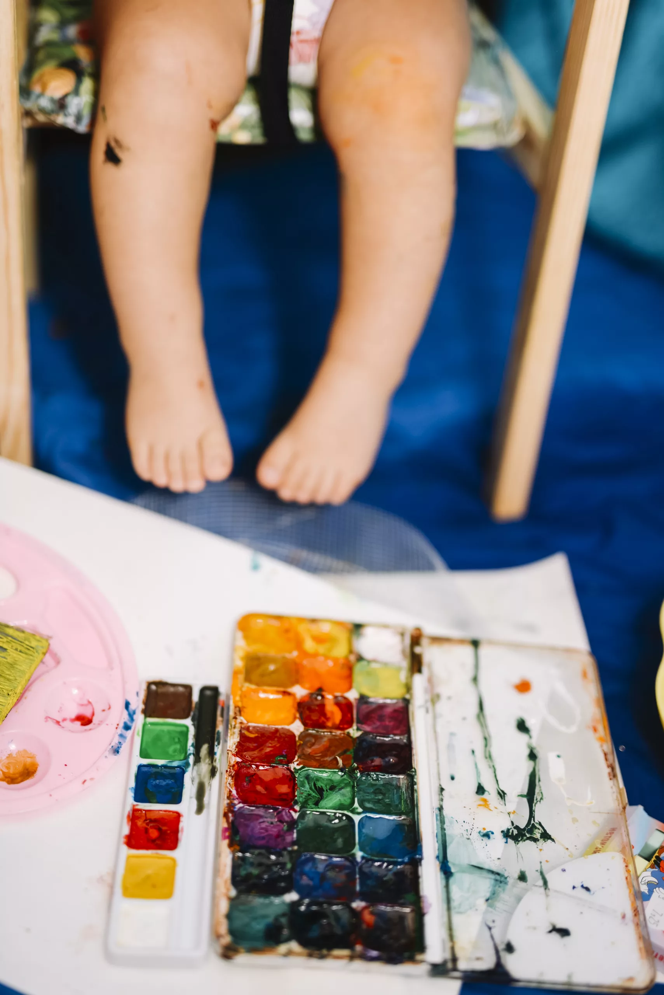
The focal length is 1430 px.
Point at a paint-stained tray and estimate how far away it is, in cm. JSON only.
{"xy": [530, 821], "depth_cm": 75.6}
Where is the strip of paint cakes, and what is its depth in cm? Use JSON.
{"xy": [168, 830], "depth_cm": 71.9}
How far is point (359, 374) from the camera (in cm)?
89.5
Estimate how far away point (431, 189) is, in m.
0.859
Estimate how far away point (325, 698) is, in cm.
78.5
